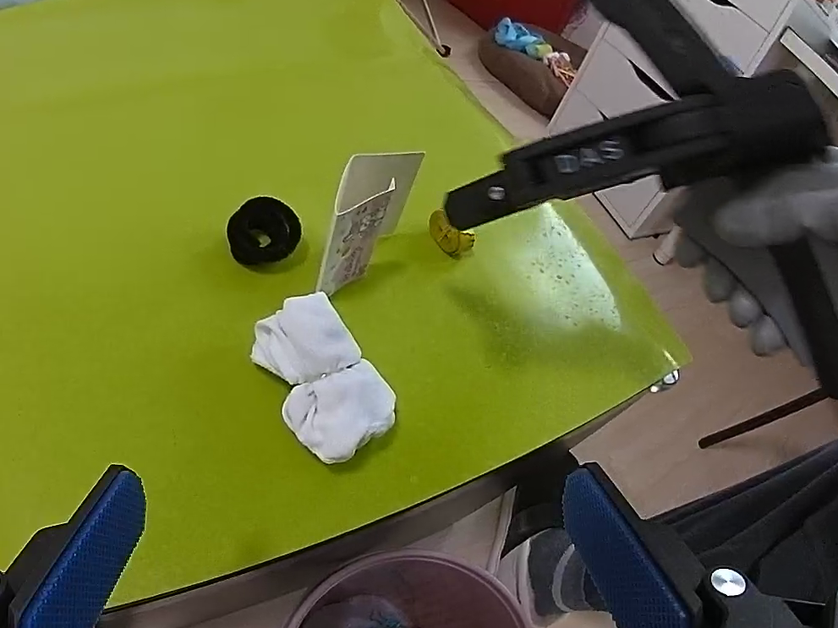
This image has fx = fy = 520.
The white sock at (x=346, y=408) less wide than 20mm? No.
Compute the depth of the white sock at (x=346, y=408) in camera coordinates. [millimeters] 203mm from the camera.
